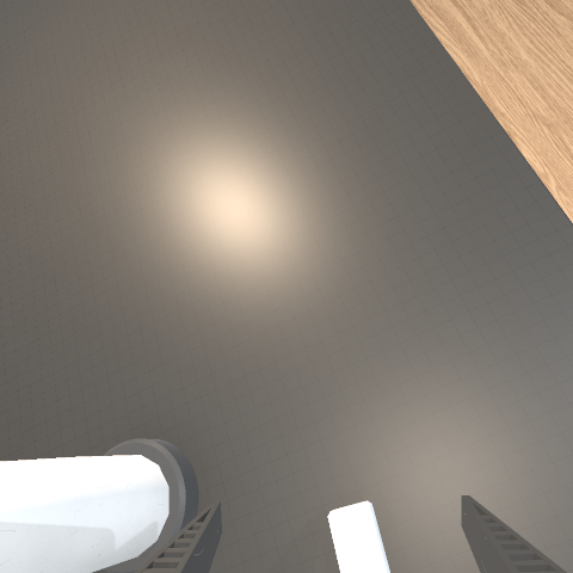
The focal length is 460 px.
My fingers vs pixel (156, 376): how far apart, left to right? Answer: Looks like 148 mm to the left.
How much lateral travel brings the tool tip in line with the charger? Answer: 12 mm to the right.
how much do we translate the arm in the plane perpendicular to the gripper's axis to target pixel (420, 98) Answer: Adjust 73 mm to the right and 226 mm up.
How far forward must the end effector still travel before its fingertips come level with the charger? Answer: Looks like 101 mm.
